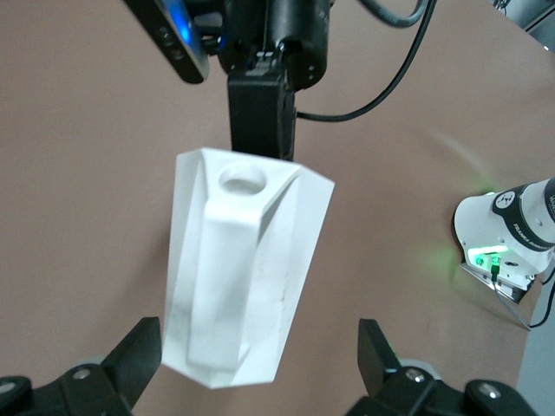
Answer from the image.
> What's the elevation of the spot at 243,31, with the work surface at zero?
It's 381 millimeters up.
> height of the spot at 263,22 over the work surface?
Its height is 387 millimeters.
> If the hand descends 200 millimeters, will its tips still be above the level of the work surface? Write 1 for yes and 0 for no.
1
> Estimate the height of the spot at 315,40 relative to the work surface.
Its height is 393 millimeters.
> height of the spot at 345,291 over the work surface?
Its height is 0 millimeters.
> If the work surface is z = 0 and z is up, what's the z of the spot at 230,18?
Its height is 379 millimeters.
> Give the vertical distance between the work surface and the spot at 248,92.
Its height is 387 millimeters.
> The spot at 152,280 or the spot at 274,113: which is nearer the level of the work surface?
The spot at 152,280 is lower.
